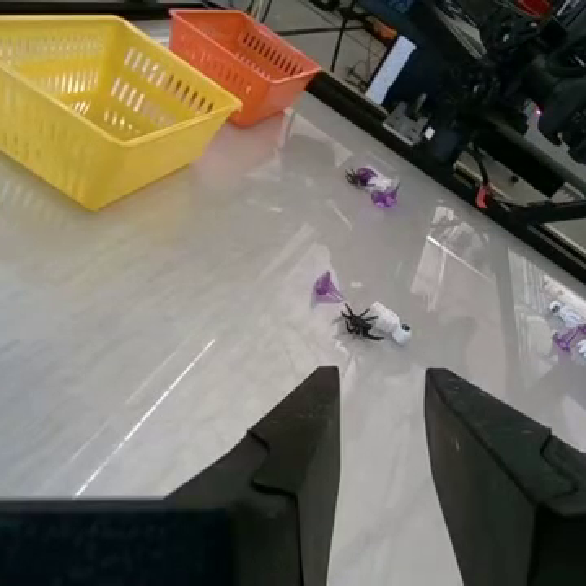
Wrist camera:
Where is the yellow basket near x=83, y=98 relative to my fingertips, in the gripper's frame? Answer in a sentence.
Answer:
The fingertips will meet the yellow basket near x=83, y=98 after a gripper-frame move of 196 mm to the left, 62 mm up and 313 mm forward.
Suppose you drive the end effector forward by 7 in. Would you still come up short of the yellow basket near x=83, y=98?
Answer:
yes
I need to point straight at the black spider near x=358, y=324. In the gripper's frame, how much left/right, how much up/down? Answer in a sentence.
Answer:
To center the black spider near x=358, y=324 on the tool axis, the gripper moves 4 mm to the right and 84 mm down.
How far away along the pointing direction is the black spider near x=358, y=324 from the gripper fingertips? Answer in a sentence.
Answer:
Counting only the direction the gripper points, the black spider near x=358, y=324 is ahead of the jaw tips by 236 mm.
